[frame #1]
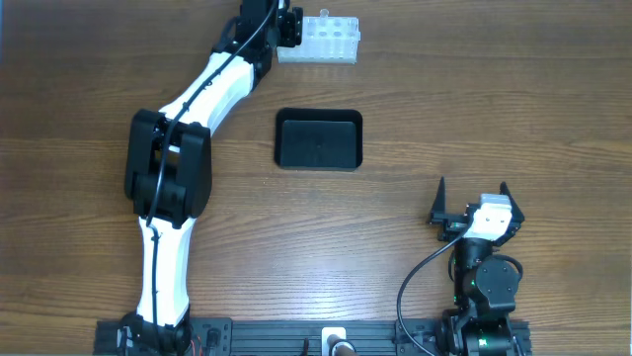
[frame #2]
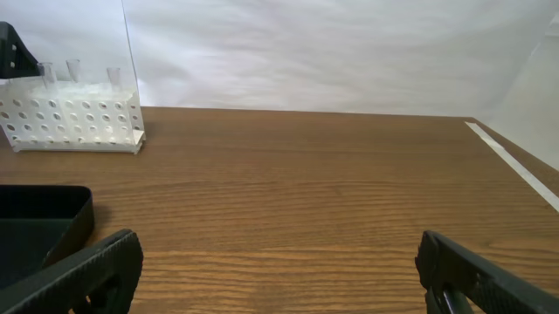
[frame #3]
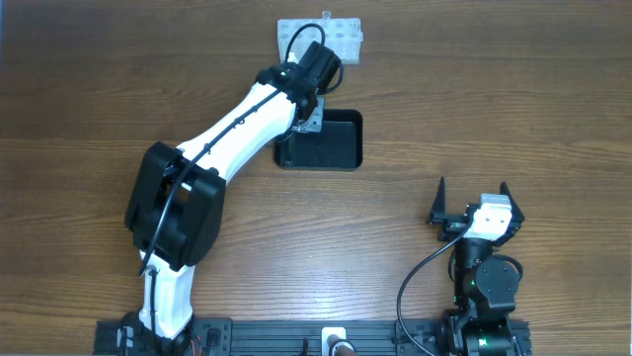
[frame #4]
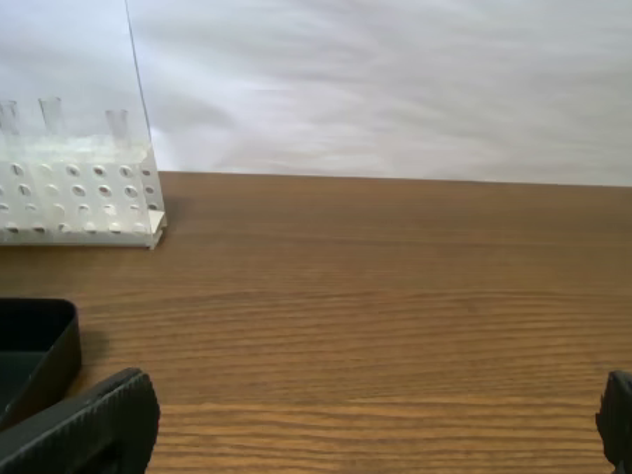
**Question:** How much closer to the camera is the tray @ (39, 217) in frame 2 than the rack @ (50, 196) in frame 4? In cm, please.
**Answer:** 9.7

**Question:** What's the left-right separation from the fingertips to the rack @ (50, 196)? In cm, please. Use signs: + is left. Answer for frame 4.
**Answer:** 31.6

